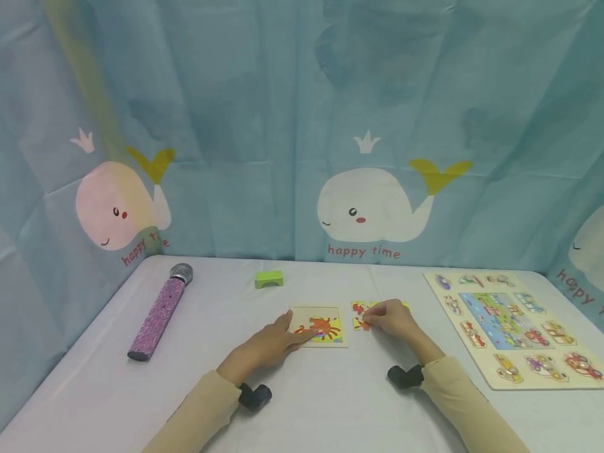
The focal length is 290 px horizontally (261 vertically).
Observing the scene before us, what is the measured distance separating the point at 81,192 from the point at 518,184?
0.875 meters

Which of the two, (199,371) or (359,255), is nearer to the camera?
(199,371)

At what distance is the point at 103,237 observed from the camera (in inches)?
23.61

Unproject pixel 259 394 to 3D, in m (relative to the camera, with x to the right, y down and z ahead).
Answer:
(-0.063, 0.277, 0.433)

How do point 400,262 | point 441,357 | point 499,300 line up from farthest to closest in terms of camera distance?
point 400,262
point 499,300
point 441,357

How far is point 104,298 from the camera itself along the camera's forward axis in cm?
60.5

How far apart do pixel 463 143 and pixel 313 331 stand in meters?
0.493

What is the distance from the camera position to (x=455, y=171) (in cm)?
60.1

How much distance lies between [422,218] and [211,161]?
48.5 cm

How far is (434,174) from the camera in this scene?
1.975 feet

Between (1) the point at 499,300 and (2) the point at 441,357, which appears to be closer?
(2) the point at 441,357

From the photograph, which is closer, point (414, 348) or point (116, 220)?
point (414, 348)

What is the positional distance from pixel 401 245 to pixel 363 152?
0.926 ft

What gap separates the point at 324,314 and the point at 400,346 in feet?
0.503

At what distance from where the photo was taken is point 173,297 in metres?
0.595

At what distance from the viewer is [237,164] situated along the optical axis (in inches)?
23.87

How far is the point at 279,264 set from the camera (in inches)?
28.89

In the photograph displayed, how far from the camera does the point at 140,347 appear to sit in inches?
19.21

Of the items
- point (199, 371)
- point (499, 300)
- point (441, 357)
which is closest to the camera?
point (441, 357)

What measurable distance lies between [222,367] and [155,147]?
0.473 m

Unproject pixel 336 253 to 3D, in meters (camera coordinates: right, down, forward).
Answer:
(0.087, 0.076, 0.742)

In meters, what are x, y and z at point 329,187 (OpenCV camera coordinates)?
(0.061, -0.094, 0.635)

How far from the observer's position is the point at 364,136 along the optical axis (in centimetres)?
56.9
